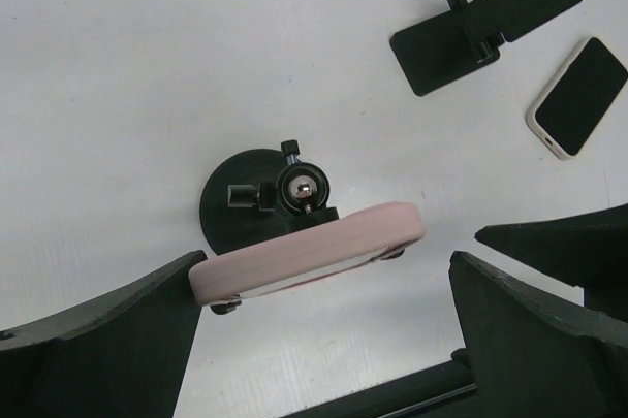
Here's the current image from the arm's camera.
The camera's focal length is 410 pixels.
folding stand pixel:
(485, 22)
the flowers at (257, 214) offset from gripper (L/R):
not found
